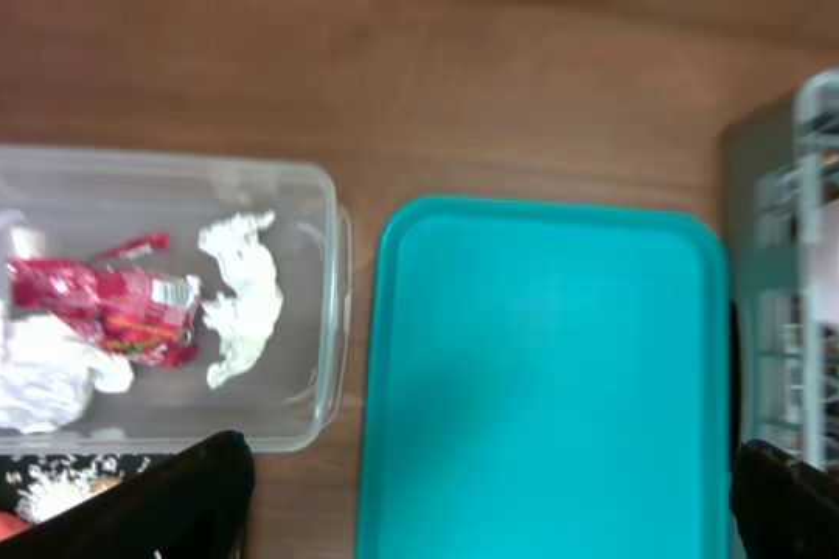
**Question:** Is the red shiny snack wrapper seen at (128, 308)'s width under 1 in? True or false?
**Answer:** False.

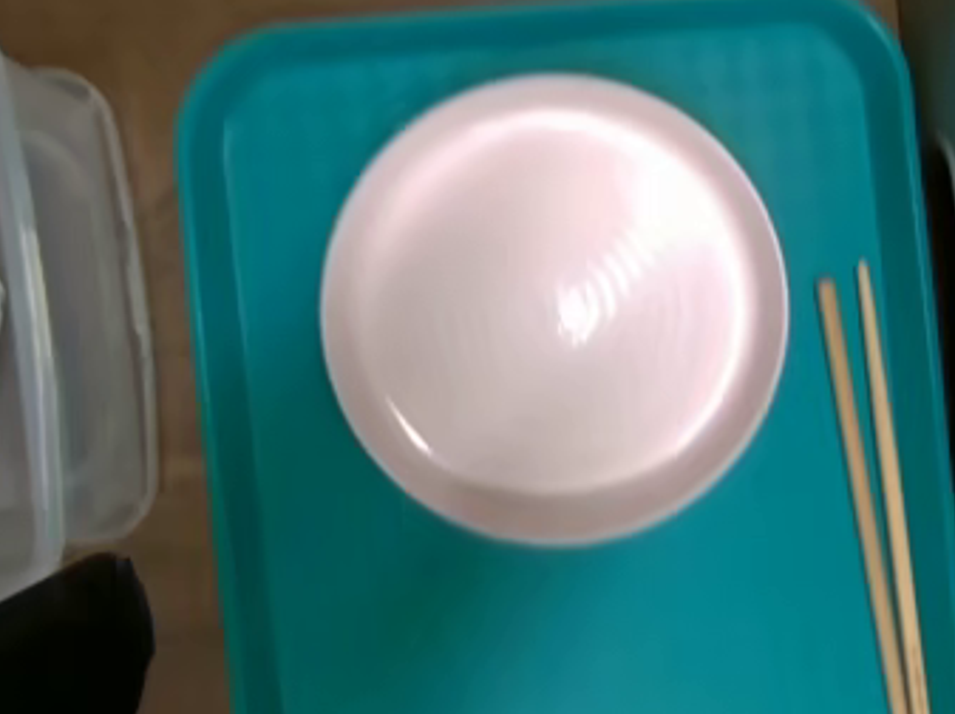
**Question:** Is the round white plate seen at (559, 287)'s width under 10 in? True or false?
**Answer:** True.

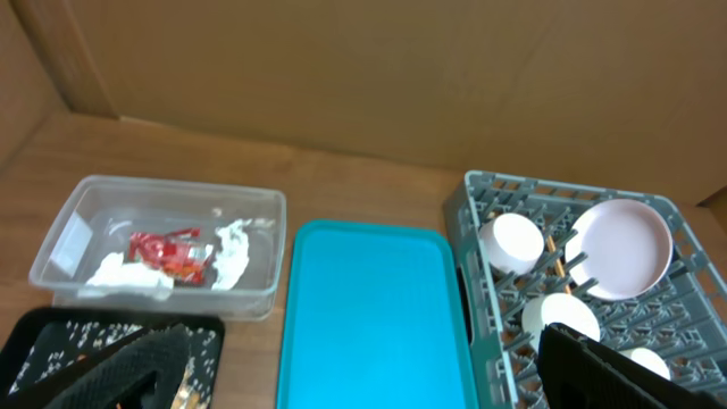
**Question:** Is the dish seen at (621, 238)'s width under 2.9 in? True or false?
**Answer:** False.

